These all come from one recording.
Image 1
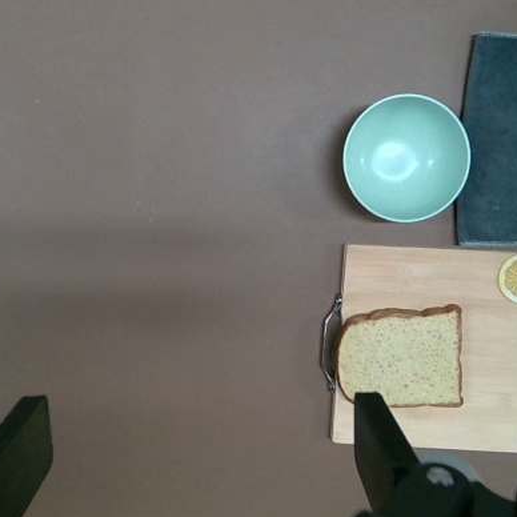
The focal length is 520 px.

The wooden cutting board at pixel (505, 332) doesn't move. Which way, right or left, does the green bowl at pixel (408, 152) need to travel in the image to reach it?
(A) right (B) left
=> (A) right
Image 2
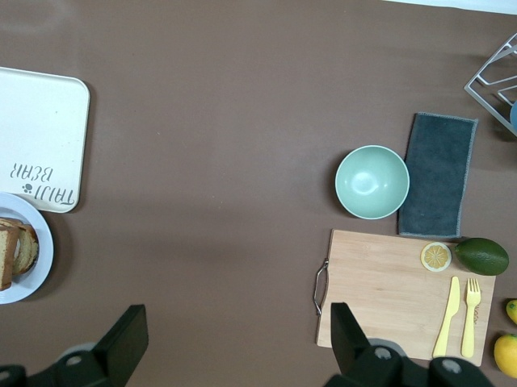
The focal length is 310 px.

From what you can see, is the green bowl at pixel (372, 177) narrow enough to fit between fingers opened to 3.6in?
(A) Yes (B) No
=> (B) No
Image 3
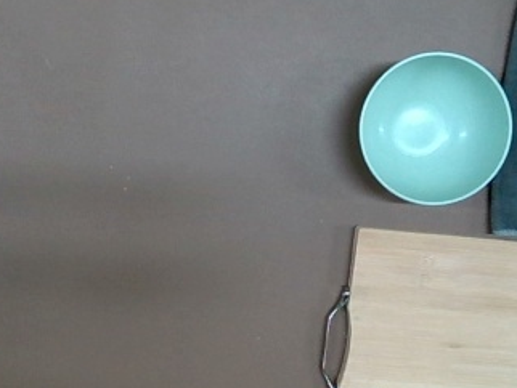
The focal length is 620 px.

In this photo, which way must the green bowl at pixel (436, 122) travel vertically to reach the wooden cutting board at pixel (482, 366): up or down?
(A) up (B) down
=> (B) down
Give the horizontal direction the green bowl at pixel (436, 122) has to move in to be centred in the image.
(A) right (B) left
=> (B) left
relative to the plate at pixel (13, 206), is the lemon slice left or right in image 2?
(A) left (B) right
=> (B) right
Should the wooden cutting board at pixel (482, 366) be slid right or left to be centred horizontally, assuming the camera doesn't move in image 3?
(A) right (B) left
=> (B) left
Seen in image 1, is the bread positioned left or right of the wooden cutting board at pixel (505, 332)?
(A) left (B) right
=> (A) left
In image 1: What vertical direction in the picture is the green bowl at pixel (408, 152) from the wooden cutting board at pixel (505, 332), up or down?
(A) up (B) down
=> (A) up
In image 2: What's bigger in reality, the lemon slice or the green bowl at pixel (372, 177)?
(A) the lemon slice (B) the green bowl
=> (B) the green bowl
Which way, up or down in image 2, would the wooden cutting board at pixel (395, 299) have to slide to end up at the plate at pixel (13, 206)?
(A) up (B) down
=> (A) up
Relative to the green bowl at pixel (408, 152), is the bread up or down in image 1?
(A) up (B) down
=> (B) down
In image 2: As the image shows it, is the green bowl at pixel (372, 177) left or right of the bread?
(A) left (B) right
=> (B) right
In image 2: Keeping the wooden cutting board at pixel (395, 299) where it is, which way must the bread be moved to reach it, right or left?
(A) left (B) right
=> (B) right
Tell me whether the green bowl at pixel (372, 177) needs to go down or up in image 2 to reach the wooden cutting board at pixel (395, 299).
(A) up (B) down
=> (B) down
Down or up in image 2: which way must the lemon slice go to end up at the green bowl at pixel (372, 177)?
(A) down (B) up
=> (B) up
